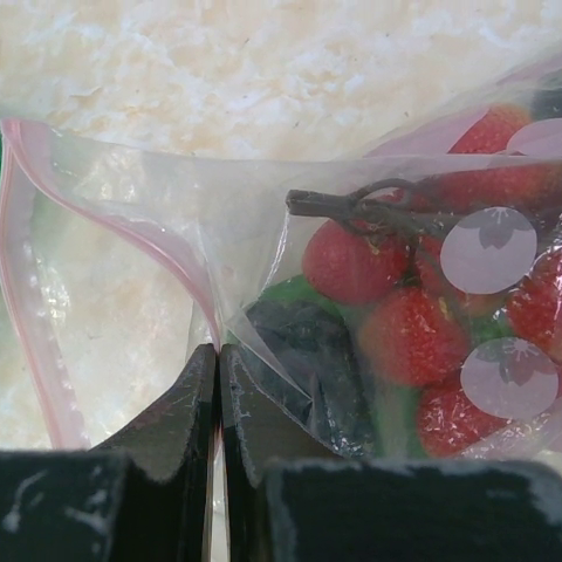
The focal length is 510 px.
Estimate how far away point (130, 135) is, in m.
0.349
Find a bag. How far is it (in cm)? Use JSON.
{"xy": [458, 283], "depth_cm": 17.5}
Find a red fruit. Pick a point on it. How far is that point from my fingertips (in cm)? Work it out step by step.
Where the fingertips would meet: pixel (219, 354), depth: about 14.9 cm
Red fruit: pixel (410, 336), depth: about 18.1 cm
Ahead = object depth - fingertip depth = 18.1 - 14.9 = 3.2 cm
Right of the fingertips: about 6.7 cm
Down from the fingertips: about -0.2 cm
Distance = sqrt(ahead^2 + right^2 + down^2) = sqrt(3.2^2 + 6.7^2 + (-0.2)^2) = 7.4 cm
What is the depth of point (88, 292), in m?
0.335
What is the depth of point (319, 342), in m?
0.185
